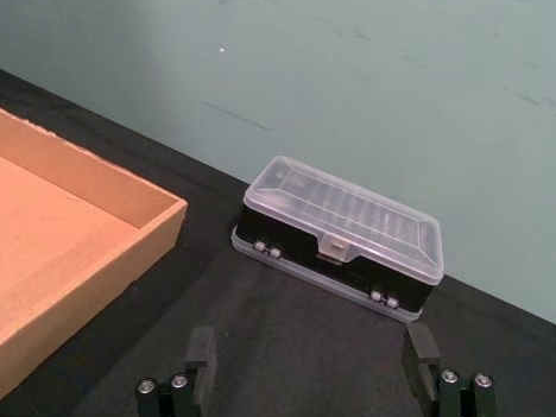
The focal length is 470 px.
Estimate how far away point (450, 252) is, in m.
0.693
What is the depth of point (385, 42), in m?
0.621
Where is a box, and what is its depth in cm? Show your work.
Position in the image: (329, 232)
Endpoints: (245, 196), (440, 279)
Size in pixels = sqrt((440 - 245)^2 + (279 - 196)^2) = 212 px
True size ≈ 15.2 cm
Depth = focal length * true size / size in pixels = 470 * 15.2 / 212 = 33.7 cm
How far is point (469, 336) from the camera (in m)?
0.360
